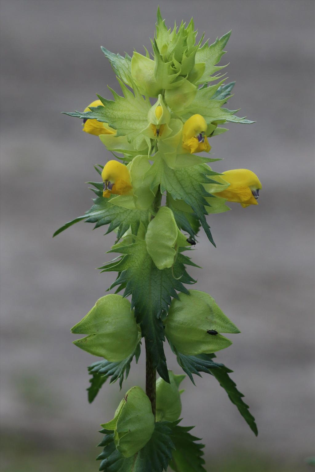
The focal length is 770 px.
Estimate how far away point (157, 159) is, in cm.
18.5
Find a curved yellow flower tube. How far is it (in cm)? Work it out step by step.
Position in the image: (241, 187)
Edge pixels: (222, 177), (259, 195)
Size in the image = sqrt((259 - 222)^2 + (195 - 177)^2) = 41 px
Physical size: about 1.0 cm
Distance = focal length * physical size / size in the image = 770 * 1.0 / 41 = 18.8 cm
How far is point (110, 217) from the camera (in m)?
0.19
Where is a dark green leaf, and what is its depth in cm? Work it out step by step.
Position in the image: (150, 292)
Edge pixels: (139, 240), (168, 380)
Size in the image = sqrt((168 - 139)^2 + (380 - 240)^2) = 143 px
Physical size: about 3.4 cm
Distance = focal length * physical size / size in the image = 770 * 3.4 / 143 = 18.3 cm
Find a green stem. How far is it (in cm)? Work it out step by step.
Position in the image: (148, 353)
Edge pixels: (154, 414), (159, 187)
Size in the image = sqrt((159 - 154)^2 + (414 - 187)^2) = 227 px
Physical size: about 5.7 cm
Distance = focal length * physical size / size in the image = 770 * 5.7 / 227 = 19.3 cm
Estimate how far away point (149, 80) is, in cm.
18.5
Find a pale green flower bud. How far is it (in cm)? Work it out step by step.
Position in the image: (197, 324)
Edge pixels: (170, 306), (230, 345)
Size in the image = sqrt((230 - 170)^2 + (345 - 306)^2) = 72 px
Physical size: about 1.7 cm
Distance = focal length * physical size / size in the image = 770 * 1.7 / 72 = 18.2 cm
